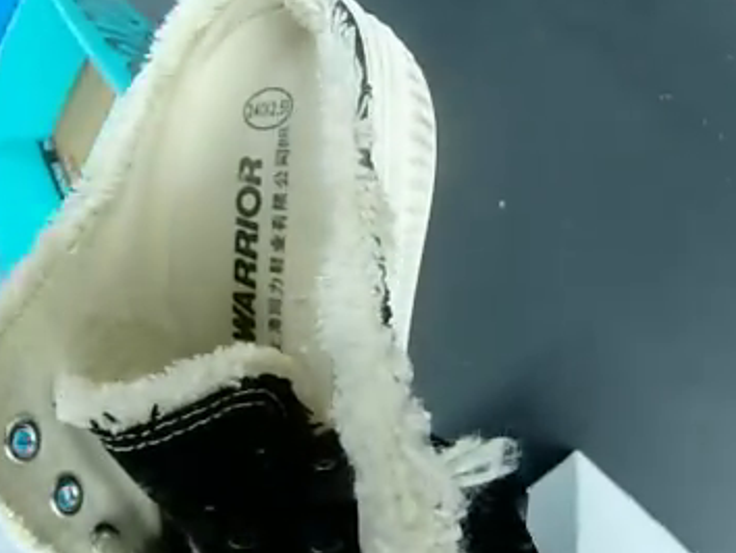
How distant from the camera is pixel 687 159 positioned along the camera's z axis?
0.25 m

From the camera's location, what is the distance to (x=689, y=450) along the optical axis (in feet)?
0.86

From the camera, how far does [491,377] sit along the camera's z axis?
0.33m

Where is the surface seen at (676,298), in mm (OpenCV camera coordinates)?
(223, 17, 262)

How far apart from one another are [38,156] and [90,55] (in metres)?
0.38

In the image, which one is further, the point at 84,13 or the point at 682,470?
the point at 84,13

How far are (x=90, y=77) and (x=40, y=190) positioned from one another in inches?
6.96

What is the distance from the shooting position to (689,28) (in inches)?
8.99

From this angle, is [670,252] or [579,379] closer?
[670,252]

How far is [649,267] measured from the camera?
269 mm

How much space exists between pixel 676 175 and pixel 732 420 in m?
0.20

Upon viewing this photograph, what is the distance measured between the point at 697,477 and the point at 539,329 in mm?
198

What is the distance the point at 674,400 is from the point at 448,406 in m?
0.18

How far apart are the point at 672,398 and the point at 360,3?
0.41 meters

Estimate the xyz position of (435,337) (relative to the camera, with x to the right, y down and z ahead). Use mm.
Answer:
(53, 48, 341)

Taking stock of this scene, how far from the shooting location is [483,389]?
0.33 metres

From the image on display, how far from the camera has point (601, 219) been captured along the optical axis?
0.919ft

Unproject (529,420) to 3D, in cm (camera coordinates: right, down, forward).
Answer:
(12.6, 11.4, 31.7)

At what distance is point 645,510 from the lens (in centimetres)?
27.6

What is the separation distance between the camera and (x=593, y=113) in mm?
272

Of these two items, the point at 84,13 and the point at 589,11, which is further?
the point at 84,13
